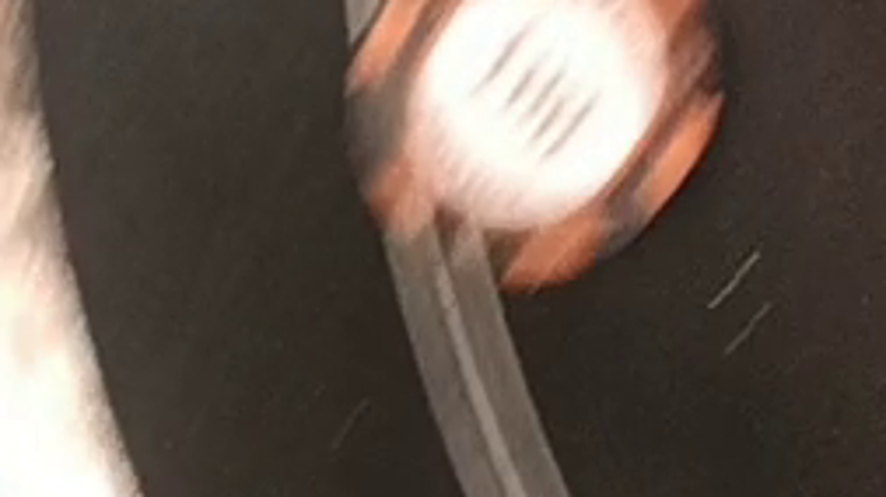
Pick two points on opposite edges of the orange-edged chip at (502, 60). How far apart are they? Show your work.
Physical span ~ 4.0 cm
Endpoints: (386, 2), (700, 159)
Span in pixels = sqrt((700 - 386)**2 + (159 - 2)**2) = 351 px
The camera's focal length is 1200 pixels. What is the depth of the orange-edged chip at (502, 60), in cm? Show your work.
Distance = focal length * physical span / span in pixels = 1200 * 4.0 / 351 = 13.7 cm
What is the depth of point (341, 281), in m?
0.150
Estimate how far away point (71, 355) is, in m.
0.156
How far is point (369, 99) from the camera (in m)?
0.137
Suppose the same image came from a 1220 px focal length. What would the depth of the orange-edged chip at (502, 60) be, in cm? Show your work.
Distance = focal length * physical span / span in pixels = 1220 * 4.0 / 351 = 13.9 cm
